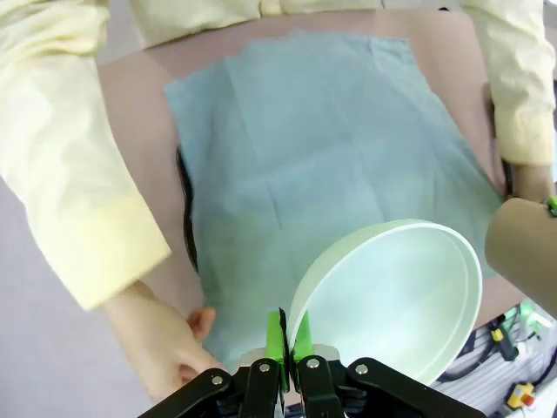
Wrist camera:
(1) How far is the surface at 160,288 from where the picture was taken (centimetres)? Tell me briefly.
Solution: About 41.0 cm from the camera.
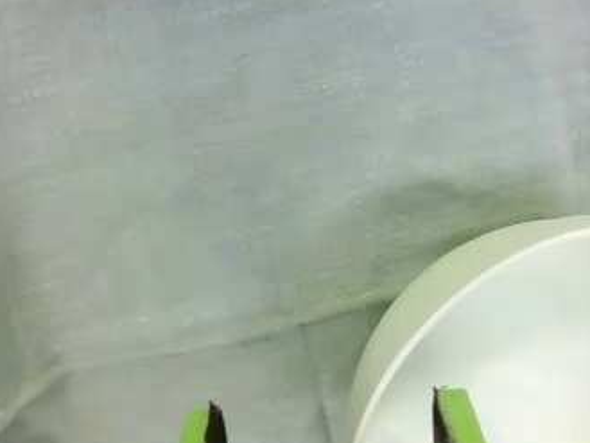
(2) How far is the surface at 13,356 from where the picture was taken (centimetres)? Tell me briefly.
Solution: About 17.0 cm from the camera.
